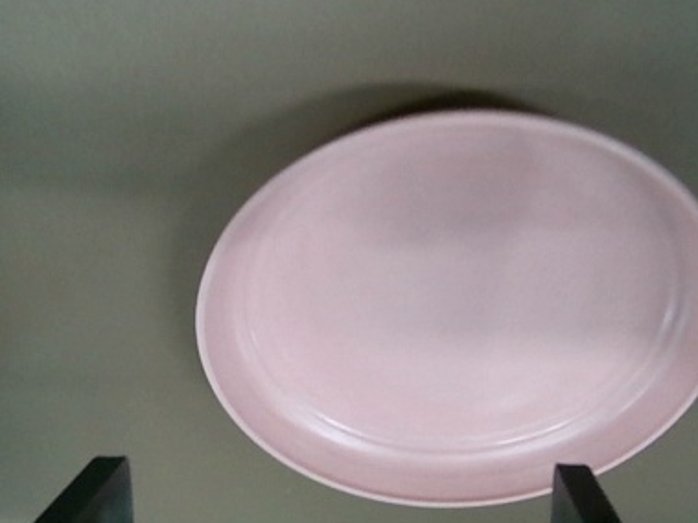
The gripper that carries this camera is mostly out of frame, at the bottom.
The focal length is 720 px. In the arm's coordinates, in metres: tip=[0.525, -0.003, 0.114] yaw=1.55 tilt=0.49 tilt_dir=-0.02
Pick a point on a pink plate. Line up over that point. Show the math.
Pink plate: pixel (465, 304)
Where the gripper would land: (358, 226)
Offset right in the image ~ 0.041 m
Offset up in the image ~ -0.039 m
Image right, in the arm's axes = (cos(yaw), sin(yaw)) = (cos(1.55), sin(1.55)) = (0.021, 1.000)
Image up, in the arm's axes = (-sin(yaw), cos(yaw)) = (-1.000, 0.021)
Move = offset right * image right + offset up * image up = 0.041 * (0.021, 1.000) + (-0.039) * (-1.000, 0.021) = (0.040, 0.040) m
Goal = tip + move = (0.525, -0.003) + (0.040, 0.040) = (0.565, 0.037) m
Distance to move = sqrt(0.040**2 + 0.040**2) = 0.057 m
Already lined up (within 0.02 m)? 0.057 >= 0.02, so no
